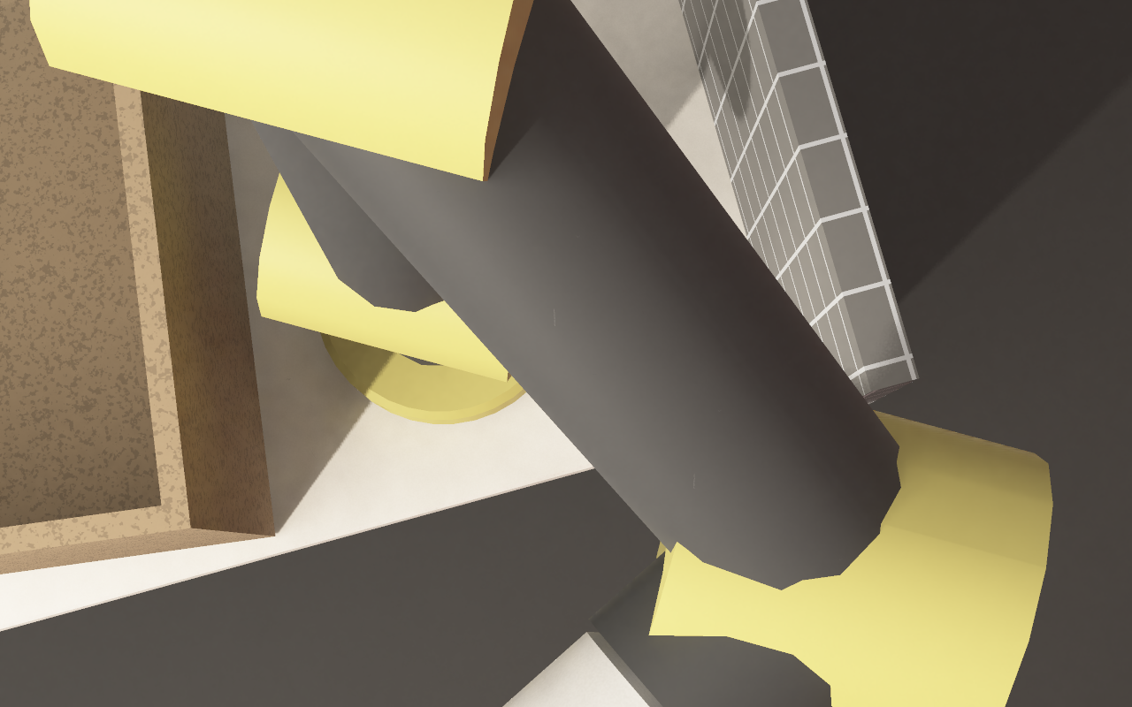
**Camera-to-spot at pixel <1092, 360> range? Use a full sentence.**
The spot at pixel <1092, 360> appears at a camera distance of 1.803 m.

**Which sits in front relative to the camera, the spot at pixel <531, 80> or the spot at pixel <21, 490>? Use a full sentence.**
Looking at the spot at pixel <531, 80> and the spot at pixel <21, 490>, what sits nearer the lens is the spot at pixel <531, 80>.

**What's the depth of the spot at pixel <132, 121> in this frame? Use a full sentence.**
The estimated depth of the spot at pixel <132, 121> from the camera is 0.749 m.

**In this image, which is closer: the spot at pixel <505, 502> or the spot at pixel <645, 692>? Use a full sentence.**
The nearer to the camera, of the spot at pixel <505, 502> and the spot at pixel <645, 692>, is the spot at pixel <645, 692>.

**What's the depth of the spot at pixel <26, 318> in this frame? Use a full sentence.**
From where the picture was taken, the spot at pixel <26, 318> is about 0.959 m away.

